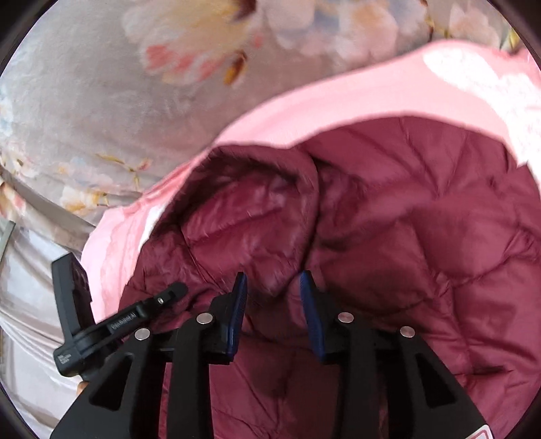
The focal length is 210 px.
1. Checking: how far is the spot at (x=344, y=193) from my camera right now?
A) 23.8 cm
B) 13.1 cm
B)
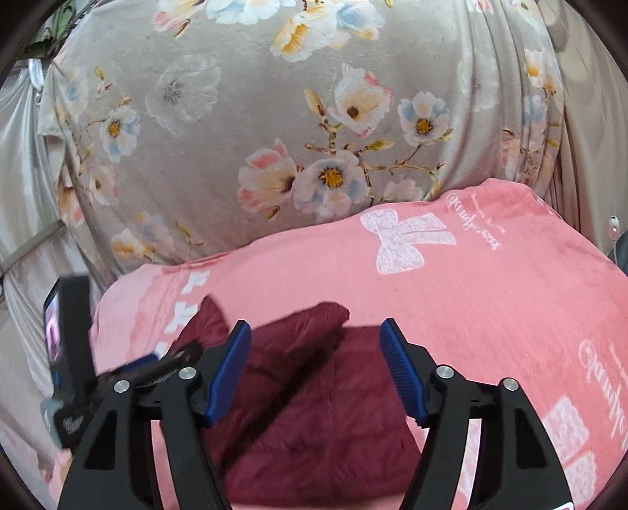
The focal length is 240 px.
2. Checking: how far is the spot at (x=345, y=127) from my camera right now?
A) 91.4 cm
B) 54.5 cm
B)
